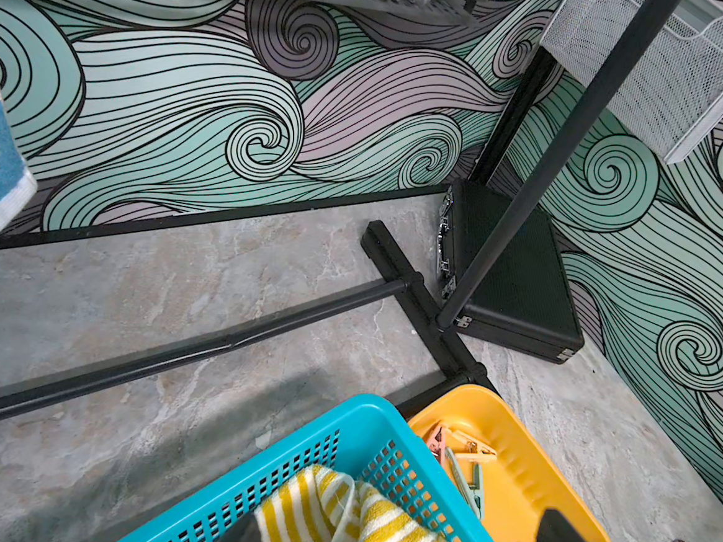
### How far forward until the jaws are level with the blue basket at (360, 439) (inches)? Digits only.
9.4

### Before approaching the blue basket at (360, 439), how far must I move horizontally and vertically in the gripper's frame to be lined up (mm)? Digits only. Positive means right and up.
-39, -220

